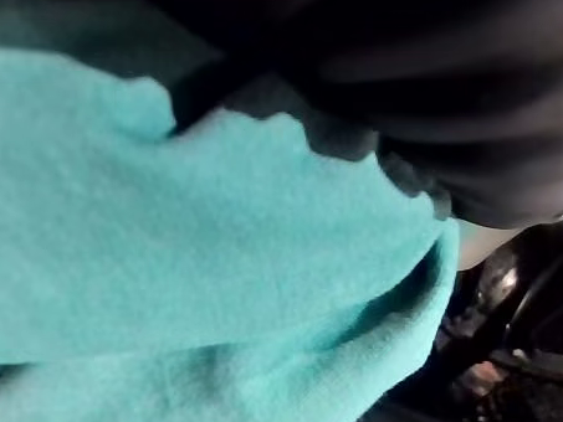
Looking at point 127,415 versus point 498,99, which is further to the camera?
point 127,415

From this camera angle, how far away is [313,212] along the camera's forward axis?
6.2cm

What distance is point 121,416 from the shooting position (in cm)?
7.5

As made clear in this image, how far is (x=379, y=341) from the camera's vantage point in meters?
0.083

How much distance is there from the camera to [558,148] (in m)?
0.061

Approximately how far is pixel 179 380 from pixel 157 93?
5.6cm

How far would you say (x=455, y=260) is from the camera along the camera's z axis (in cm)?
8.6

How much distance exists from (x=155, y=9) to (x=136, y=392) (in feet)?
0.234

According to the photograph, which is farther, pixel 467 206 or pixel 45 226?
pixel 467 206

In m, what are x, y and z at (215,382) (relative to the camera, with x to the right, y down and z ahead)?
(-0.014, 0.035, 0.075)

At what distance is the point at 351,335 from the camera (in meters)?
0.083

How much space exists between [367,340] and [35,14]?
8.3 centimetres

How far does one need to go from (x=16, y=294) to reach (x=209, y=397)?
1.55 inches

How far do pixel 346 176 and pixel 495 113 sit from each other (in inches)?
0.95

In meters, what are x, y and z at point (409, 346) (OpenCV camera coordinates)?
(0.030, 0.032, 0.084)

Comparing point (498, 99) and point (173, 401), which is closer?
point (498, 99)

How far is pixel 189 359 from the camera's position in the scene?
0.077 meters

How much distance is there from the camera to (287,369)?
0.259 ft

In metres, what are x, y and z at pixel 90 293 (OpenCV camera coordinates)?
(-0.031, 0.014, 0.062)

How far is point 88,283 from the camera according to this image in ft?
0.202
